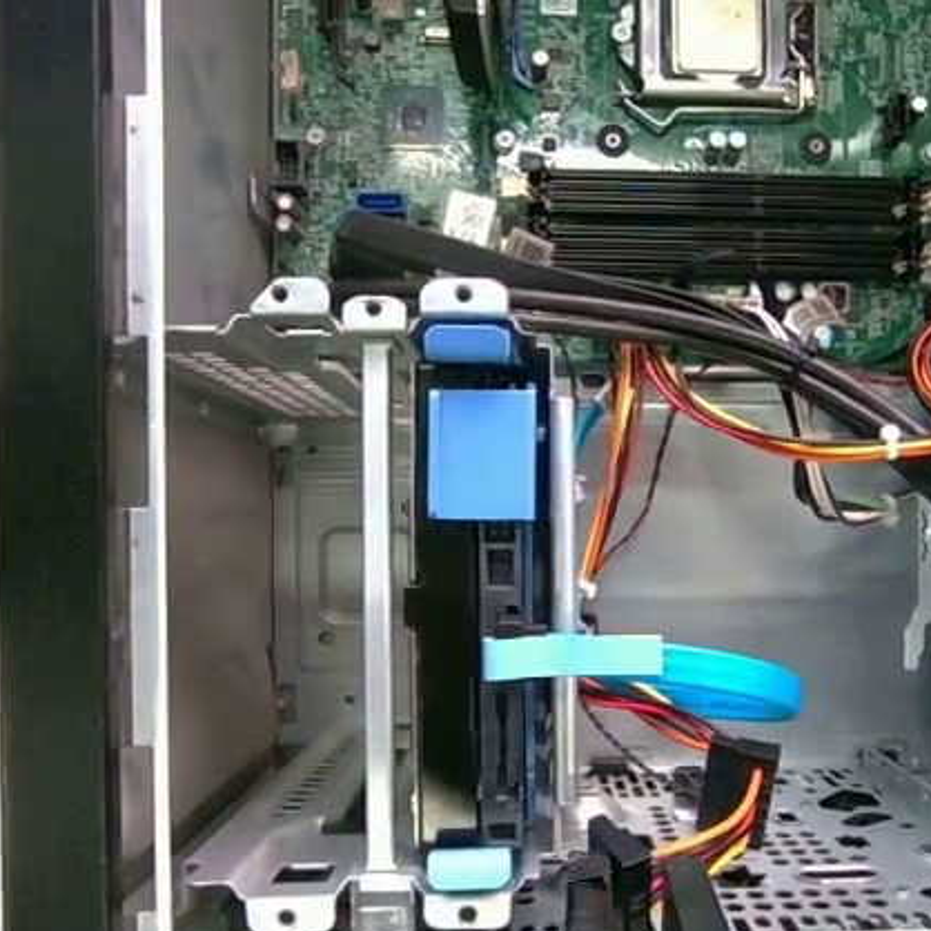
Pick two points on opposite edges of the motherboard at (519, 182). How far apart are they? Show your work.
Real size ≈ 22.8 cm
Endpoints: (272, 182), (916, 182)
Size in pixels = 916 − 272 = 644 px
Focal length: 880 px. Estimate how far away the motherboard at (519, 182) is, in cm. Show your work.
Depth = focal length × real size / size in pixels = 880 × 22.8 / 644 = 31.2 cm
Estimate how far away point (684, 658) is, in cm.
17.1
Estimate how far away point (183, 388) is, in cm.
23.3
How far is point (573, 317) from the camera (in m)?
0.249
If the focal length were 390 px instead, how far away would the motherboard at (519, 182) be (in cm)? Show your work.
Depth = focal length × real size / size in pixels = 390 × 22.8 / 644 = 13.8 cm
